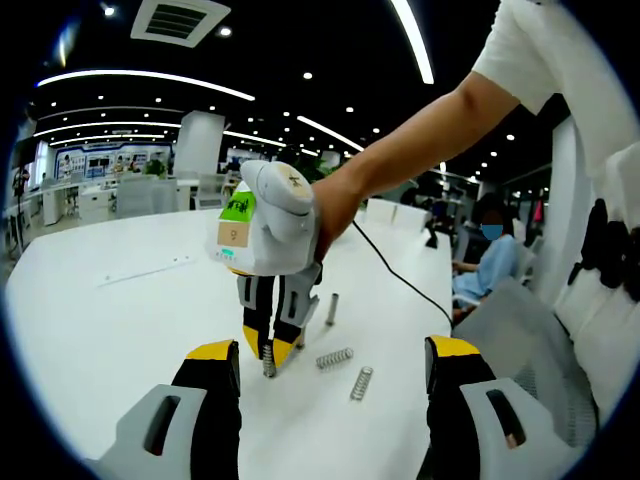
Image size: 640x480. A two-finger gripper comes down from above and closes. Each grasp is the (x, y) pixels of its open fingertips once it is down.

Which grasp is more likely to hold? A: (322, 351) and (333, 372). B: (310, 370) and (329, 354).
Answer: A

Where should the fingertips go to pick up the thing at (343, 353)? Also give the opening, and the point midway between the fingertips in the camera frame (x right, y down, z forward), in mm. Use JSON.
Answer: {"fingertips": [[329, 350], [342, 367]], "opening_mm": 37, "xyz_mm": [11, 164, 268]}

